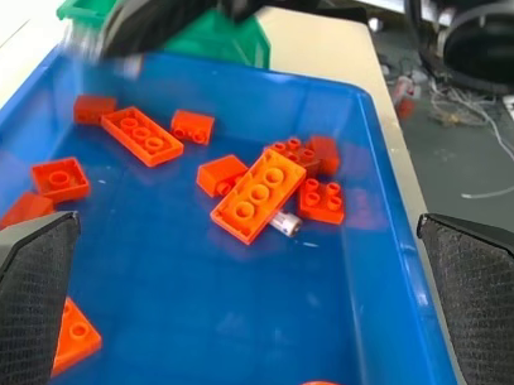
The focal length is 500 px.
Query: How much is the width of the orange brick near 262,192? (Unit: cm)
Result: I'd estimate 3.1 cm.
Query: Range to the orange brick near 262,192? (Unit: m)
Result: Somewhere near 0.312 m.
